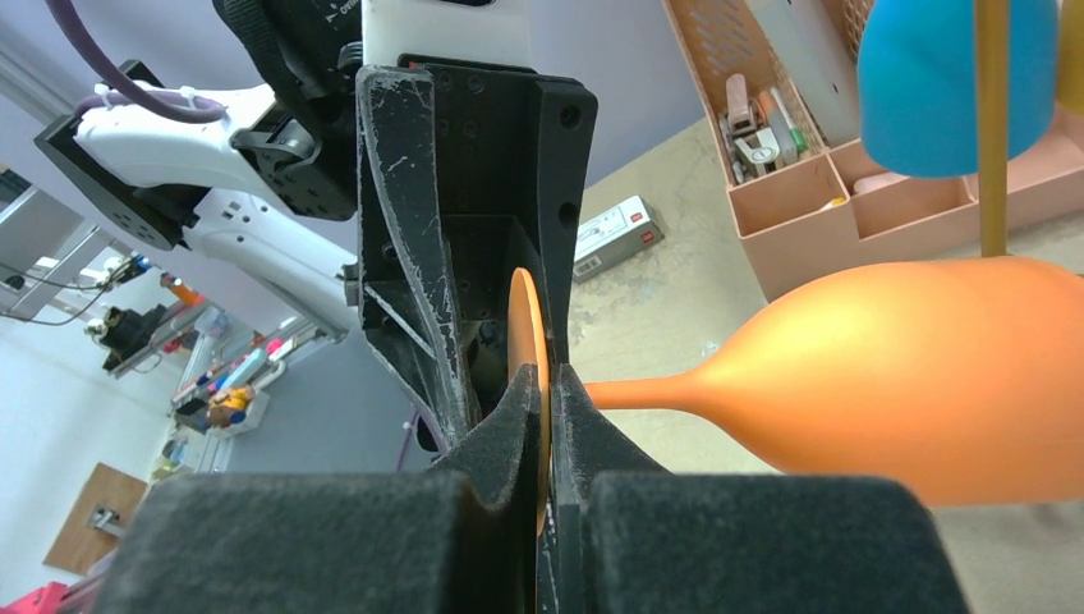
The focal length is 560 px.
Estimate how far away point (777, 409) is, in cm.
15.5
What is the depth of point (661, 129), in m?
0.736
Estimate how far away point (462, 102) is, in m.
0.181
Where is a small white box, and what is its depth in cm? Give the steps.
Location: (619, 233)
Edges: (597, 216), (620, 260)
Size in the image = sqrt((620 - 597)^2 + (260 - 216)^2) = 50 px
Actual size ≈ 5.9 cm
Distance = focal length * actual size / size in the image = 560 * 5.9 / 50 = 66.1 cm
